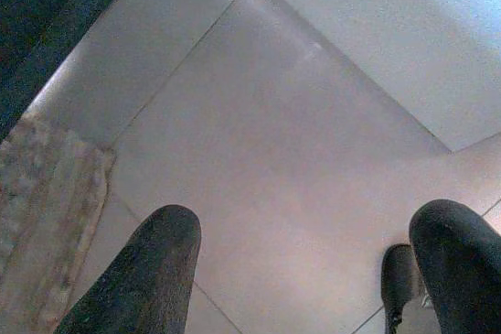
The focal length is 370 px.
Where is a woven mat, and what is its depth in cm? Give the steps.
Location: (33, 226)
Endpoints: (1, 314), (63, 129)
Size in the image = sqrt((63 - 1)**2 + (314 - 129)**2) = 195 px
True size ~ 36.8 cm
Depth = focal length * true size / size in the image = 370 * 36.8 / 195 = 69.8 cm
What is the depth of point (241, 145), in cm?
67.0
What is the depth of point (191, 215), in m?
0.101
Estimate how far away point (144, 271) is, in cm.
7.1
